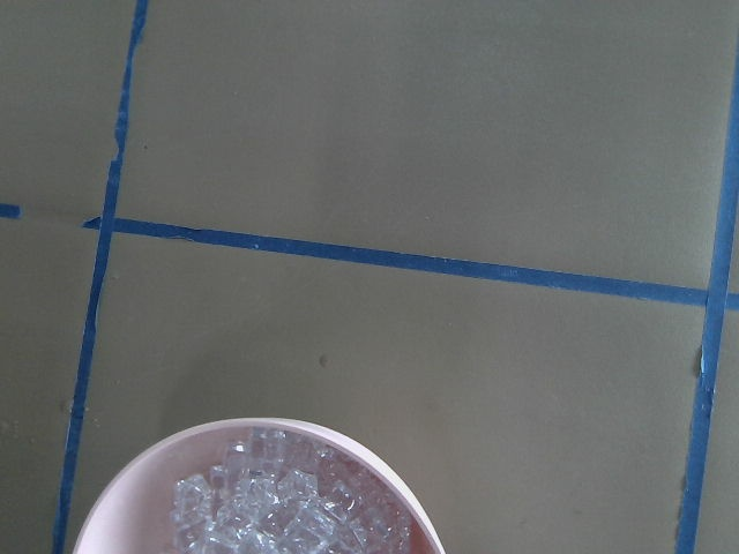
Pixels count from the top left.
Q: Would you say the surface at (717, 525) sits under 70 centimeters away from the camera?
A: Yes.
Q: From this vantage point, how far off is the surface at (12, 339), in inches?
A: Roughly 15.4 inches.
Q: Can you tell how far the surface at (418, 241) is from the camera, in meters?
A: Roughly 0.349 meters.
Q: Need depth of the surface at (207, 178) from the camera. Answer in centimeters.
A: Roughly 37.3 centimeters.
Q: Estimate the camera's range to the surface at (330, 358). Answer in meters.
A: Roughly 0.354 meters.
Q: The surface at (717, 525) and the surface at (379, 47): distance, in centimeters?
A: Roughly 36.4 centimeters.
